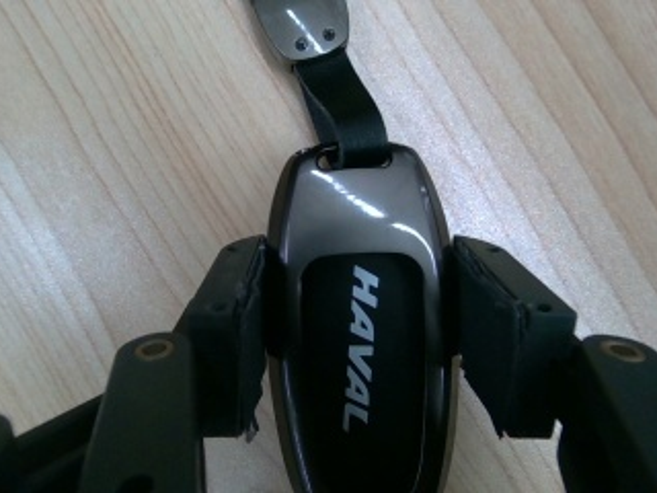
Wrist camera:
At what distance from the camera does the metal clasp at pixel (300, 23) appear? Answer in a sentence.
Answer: The metal clasp at pixel (300, 23) sits 8.7 centimetres from the camera.
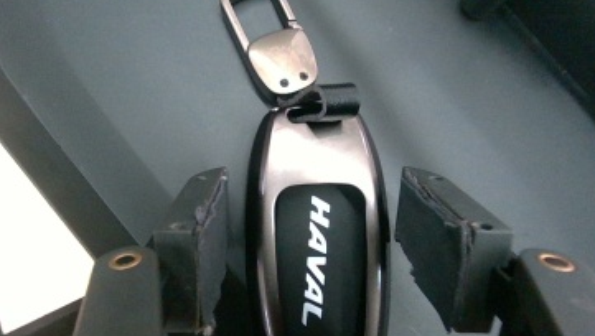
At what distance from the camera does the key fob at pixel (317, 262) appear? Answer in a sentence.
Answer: The key fob at pixel (317, 262) sits 8.5 centimetres from the camera.
